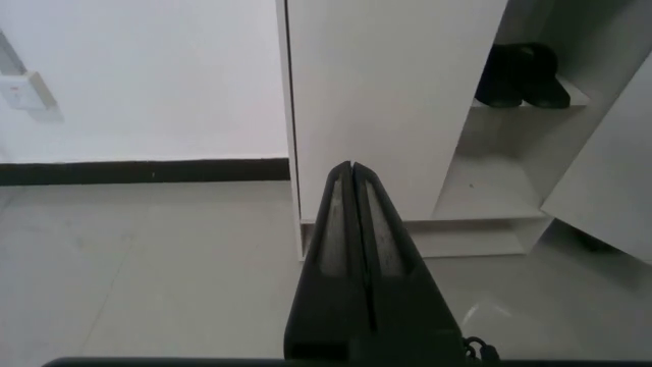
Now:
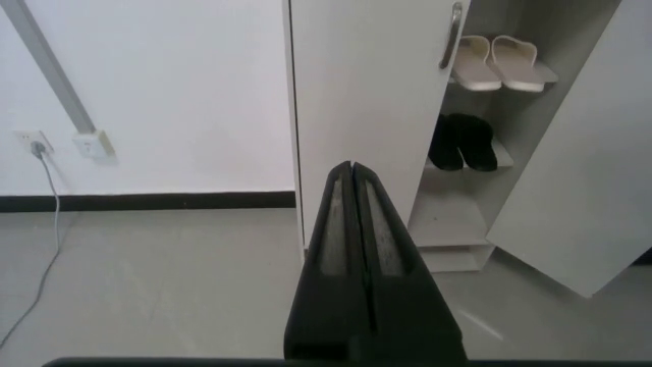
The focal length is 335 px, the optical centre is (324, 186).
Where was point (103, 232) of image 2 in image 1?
[48, 210]
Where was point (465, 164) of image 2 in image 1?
[523, 102]
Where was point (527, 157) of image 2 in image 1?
[618, 83]
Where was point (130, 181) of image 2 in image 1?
[82, 145]
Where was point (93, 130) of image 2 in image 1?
[22, 71]
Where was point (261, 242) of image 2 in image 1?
[246, 220]
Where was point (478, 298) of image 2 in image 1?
[528, 289]
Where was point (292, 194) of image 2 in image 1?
[286, 163]
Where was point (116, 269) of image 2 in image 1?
[59, 255]
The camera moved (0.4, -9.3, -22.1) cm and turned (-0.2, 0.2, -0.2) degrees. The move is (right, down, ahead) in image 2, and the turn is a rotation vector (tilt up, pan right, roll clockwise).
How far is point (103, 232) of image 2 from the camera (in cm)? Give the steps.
Match in image 1: (48, 210)
Lens distortion: small
Corrected for the turn = (48, 210) rotated by (0.2, -0.2, 0.2) degrees = (46, 208)
Disparity in x = 46 - 103 = -57 px
Pixels from centre = 46 - 324 = -278 px
Depth = (focal length * move right - pixels from centre * move ahead) / disparity = (335 * 0.4 - (-278) * (-22.1)) / (-57) = (134 - 6143.8) / (-57) = -6009.8 / (-57) = 105.4 cm
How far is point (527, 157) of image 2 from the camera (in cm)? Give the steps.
Match in image 1: (618, 83)
Lens distortion: small
Corrected for the turn = (618, 83) rotated by (0.2, -0.2, 0.2) degrees = (617, 83)
Disparity in x = 617 - 527 = 90 px
Pixels from centre = 617 - 324 = 293 px
Depth = (focal length * move right - pixels from centre * move ahead) / disparity = (335 * 0.4 - 293 * (-22.1)) / 90 = (134 - (-6475.3)) / 90 = 6609.3 / 90 = 73.4 cm
